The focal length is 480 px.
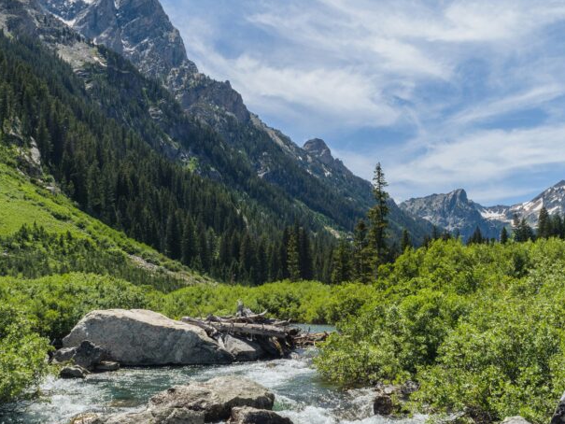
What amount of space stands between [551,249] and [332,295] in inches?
1174

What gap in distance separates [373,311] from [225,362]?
14144mm

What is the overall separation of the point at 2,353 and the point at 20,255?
204 feet

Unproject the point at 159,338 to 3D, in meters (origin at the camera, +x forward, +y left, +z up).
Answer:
(38.98, 9.89, -10.10)

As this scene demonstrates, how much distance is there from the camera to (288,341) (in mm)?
46480

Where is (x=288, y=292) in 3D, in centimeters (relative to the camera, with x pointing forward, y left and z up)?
(7950, -89, -1318)

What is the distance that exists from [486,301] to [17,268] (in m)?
62.3

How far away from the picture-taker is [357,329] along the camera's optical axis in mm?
33611

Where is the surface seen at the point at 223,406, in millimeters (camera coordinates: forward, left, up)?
(22668, 2724, -8958)

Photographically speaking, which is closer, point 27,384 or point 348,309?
point 27,384

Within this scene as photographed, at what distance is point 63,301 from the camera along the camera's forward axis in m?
43.0

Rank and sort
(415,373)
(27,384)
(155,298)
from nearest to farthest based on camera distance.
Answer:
1. (27,384)
2. (415,373)
3. (155,298)

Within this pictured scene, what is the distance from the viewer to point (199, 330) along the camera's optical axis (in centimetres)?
4122

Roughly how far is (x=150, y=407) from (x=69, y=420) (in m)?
3.71

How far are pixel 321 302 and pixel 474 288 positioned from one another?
3354 centimetres

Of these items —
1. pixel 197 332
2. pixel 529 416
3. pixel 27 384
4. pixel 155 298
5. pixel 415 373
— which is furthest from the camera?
pixel 155 298

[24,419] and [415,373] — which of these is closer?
[24,419]

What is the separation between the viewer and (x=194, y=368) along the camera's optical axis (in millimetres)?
37614

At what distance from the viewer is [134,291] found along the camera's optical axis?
5556 cm

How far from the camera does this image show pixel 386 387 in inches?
1101

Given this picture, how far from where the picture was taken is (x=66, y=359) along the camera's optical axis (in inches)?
1400

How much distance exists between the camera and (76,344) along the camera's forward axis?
37.5 metres

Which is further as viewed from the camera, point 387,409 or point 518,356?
point 387,409
